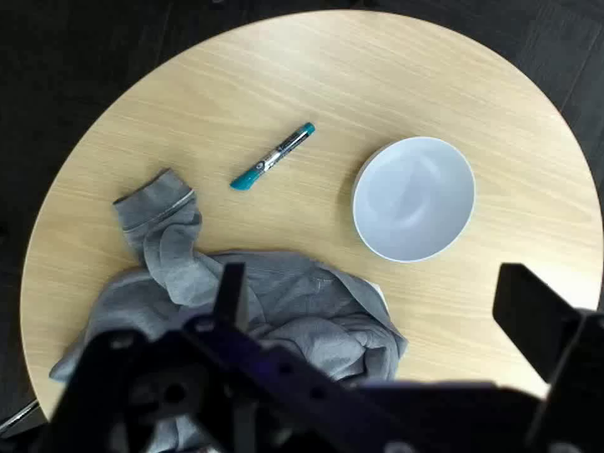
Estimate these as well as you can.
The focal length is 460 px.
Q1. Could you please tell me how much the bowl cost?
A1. I'm sorry, but I can't tell the bowl's price from a photo.

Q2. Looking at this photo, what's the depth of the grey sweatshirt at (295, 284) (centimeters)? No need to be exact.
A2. 67

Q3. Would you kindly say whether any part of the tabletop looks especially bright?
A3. Yes, the right side of the tabletop looks especially bright, with a glare near the edge.

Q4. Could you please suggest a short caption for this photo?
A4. Marker, bowl and grey garment on a round table

